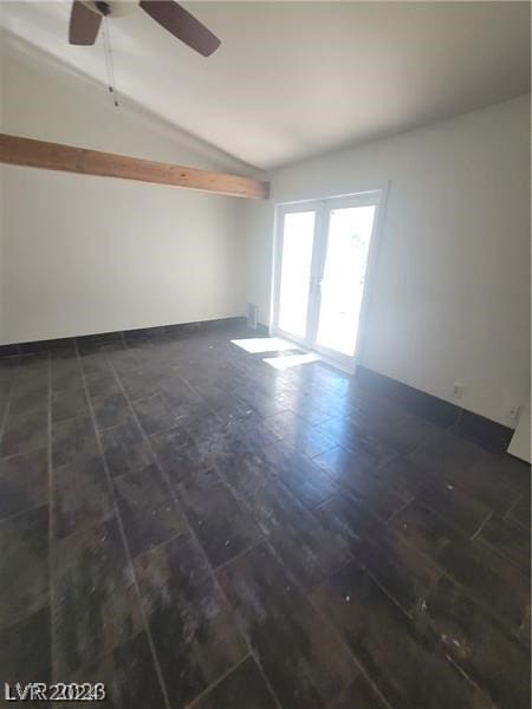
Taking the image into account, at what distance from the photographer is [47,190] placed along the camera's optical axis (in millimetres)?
3150

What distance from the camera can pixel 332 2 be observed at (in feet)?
5.12

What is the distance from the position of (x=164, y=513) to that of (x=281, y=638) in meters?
0.80

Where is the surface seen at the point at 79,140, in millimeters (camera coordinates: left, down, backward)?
(2136, -2462, -3197)

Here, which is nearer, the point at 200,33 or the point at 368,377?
the point at 200,33

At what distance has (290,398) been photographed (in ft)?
9.01

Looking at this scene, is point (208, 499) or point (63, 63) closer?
point (208, 499)

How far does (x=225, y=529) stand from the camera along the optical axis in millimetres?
1453

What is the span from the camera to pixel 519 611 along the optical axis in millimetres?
1195

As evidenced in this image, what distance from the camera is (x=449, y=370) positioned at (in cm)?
246

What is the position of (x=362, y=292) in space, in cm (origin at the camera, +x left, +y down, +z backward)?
(-108, -70, -312)

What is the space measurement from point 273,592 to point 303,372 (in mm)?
2313

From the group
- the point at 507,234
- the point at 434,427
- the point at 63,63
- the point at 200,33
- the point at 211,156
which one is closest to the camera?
the point at 200,33

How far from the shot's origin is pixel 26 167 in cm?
282

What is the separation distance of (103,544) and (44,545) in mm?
273

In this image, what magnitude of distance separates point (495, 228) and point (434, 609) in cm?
241

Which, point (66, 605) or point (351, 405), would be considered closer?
point (66, 605)

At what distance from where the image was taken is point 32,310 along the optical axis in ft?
10.9

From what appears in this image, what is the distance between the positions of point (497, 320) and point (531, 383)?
0.51 meters

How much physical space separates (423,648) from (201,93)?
4.14 metres

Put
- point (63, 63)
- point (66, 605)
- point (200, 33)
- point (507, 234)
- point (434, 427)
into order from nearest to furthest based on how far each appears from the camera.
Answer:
point (66, 605) → point (200, 33) → point (507, 234) → point (434, 427) → point (63, 63)

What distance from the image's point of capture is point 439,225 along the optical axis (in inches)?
92.9

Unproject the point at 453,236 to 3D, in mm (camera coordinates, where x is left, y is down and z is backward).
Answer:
(-1536, -964, -2285)
